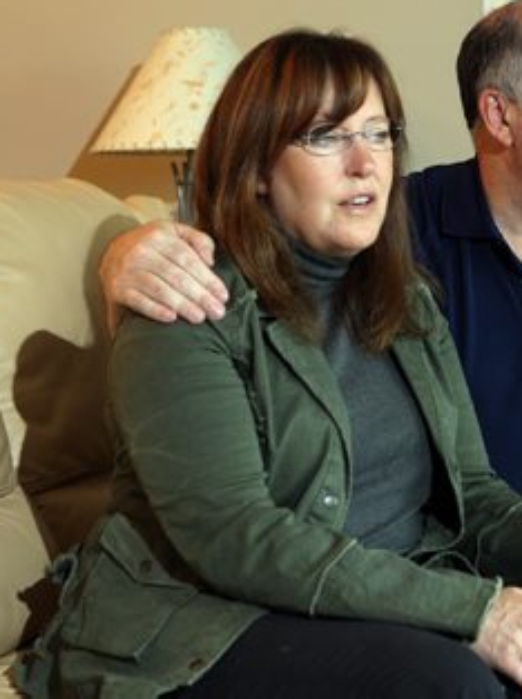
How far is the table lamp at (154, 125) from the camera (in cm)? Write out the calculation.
Edge pixels: (232, 39), (177, 215)
True span ≈ 34.5 cm
Span in the image = √((232 − 177)² + (215 − 39)²) = 184 px
Focal length ≈ 1810 px
Depth = focal length × true span / span in the image = 1810 × 34.5 / 184 = 339.4 cm
